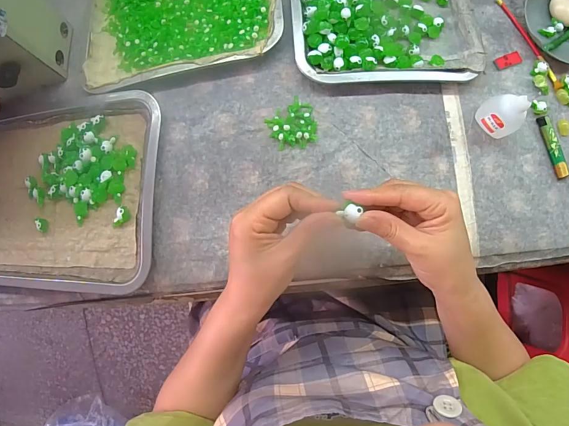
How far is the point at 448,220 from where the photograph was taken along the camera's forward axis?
0.835 feet

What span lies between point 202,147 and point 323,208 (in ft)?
0.567

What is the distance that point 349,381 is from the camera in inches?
11.23

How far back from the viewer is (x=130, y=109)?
38.1 centimetres

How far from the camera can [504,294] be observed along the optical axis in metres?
0.924

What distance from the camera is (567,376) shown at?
269 mm

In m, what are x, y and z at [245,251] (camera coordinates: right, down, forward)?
(-0.028, 0.027, 0.271)

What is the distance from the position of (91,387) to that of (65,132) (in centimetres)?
103.3

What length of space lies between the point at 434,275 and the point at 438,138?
0.594ft

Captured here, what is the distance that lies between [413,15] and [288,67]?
0.160 metres

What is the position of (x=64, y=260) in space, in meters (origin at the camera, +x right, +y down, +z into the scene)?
(-0.251, 0.045, 0.373)

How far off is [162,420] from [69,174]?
26.8 cm

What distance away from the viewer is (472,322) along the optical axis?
286 millimetres

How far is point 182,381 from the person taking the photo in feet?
1.095

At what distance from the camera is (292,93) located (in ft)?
1.266

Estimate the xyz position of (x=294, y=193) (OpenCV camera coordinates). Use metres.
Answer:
(0.007, -0.013, 0.266)

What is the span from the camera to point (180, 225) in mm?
374

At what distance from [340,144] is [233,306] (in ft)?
0.639
